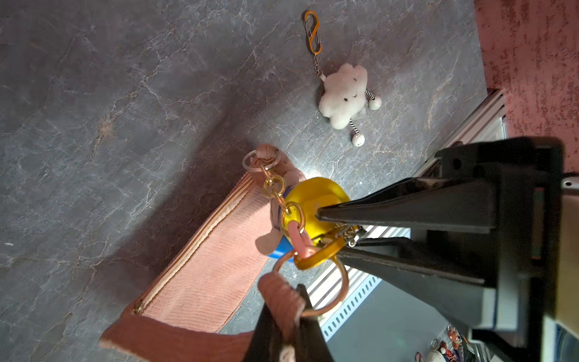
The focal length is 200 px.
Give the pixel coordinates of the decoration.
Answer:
(313,197)

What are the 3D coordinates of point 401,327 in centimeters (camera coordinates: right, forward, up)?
(28.4, 50.5, -34.4)

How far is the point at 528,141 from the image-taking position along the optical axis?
0.306ft

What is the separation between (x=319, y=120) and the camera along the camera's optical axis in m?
0.335

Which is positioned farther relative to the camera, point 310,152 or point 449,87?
point 449,87

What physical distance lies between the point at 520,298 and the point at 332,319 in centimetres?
38.1

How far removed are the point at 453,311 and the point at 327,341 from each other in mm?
400

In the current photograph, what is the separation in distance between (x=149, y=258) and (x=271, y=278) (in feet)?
0.830

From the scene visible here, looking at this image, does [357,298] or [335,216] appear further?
[357,298]

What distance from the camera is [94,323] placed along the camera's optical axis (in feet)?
0.810

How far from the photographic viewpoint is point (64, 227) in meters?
0.223

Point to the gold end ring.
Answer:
(344, 282)

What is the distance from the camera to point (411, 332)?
1.738 feet

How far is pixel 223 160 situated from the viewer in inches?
11.08

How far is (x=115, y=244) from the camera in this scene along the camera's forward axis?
0.802 feet

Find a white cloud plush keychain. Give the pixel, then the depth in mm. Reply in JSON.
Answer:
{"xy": [345, 94], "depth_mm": 302}

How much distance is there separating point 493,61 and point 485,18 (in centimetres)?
10.1

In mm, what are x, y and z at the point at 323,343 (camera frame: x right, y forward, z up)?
(11, 63, -47)

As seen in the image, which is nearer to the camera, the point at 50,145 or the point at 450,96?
the point at 50,145

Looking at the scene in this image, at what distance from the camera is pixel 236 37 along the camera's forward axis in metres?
0.267
